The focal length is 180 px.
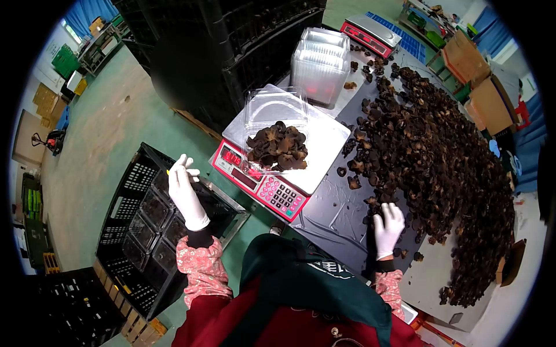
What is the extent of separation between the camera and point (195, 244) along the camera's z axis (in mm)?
309

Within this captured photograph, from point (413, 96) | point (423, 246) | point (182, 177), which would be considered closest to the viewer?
point (182, 177)

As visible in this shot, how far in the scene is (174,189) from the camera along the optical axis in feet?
0.976

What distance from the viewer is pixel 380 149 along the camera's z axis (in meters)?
0.529

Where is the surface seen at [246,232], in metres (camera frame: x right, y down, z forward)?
(-0.256, 0.379, 1.264)

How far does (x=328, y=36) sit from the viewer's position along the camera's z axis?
0.488 m

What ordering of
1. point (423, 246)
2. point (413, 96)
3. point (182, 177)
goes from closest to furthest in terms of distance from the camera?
point (182, 177), point (423, 246), point (413, 96)

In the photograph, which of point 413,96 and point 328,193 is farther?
point 413,96

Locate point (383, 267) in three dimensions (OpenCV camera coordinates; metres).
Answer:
(0.353, 0.298, 0.482)

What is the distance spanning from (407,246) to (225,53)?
817mm

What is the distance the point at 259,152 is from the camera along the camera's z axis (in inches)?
15.90

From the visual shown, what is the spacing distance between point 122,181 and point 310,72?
2.474 feet

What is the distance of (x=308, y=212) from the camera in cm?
52.8

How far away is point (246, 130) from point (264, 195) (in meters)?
0.183

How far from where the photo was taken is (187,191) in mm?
296

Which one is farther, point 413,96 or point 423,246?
point 413,96

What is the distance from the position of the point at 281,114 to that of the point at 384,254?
19.43 inches

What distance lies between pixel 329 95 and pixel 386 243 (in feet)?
1.644

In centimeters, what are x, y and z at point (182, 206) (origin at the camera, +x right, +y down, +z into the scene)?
(-19.0, 4.8, 30.1)

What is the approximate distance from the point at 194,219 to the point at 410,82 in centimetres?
107.5

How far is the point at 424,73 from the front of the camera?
0.634 metres

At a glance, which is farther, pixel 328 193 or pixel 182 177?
pixel 328 193

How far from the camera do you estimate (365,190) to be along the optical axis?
53.5 cm
